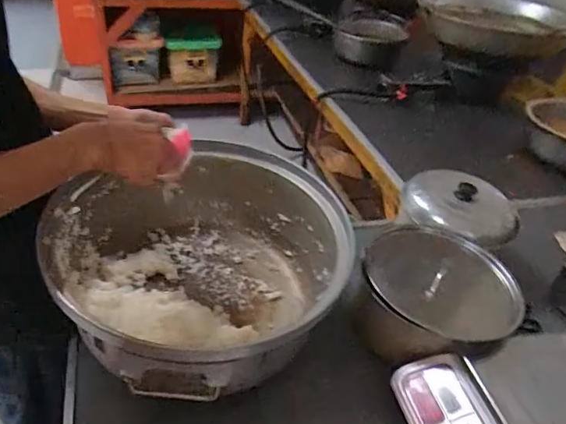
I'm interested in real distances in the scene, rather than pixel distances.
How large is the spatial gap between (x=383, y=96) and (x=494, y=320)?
118.2 centimetres

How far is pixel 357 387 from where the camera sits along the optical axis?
71.8 cm

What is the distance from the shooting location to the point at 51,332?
701mm

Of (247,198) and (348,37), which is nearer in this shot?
(247,198)

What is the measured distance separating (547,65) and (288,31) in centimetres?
104.6

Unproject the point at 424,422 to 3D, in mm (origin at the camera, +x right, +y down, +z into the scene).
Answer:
(196, 295, 665)

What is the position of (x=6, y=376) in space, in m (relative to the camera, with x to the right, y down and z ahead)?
(-0.453, 0.270, 0.716)

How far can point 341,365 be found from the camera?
0.74 meters

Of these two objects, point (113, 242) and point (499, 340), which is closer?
point (499, 340)

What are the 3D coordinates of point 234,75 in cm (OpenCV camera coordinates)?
(-30.4, -84.2, 280.4)

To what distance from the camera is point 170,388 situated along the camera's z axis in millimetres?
563

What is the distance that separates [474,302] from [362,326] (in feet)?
0.59

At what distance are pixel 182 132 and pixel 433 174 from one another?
1.826 ft

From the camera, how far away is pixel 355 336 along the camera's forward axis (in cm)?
74.5

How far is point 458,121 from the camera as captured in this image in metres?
1.85

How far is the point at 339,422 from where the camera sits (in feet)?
2.29

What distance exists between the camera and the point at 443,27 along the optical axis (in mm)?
1633

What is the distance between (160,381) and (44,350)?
10.63 inches

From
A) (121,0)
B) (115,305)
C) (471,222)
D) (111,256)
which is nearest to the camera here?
(115,305)

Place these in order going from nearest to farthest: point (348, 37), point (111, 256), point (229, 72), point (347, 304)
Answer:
point (347, 304)
point (111, 256)
point (348, 37)
point (229, 72)

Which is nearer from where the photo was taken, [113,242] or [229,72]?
[113,242]

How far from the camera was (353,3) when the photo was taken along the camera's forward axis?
217.3cm

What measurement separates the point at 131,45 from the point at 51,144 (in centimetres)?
239.3
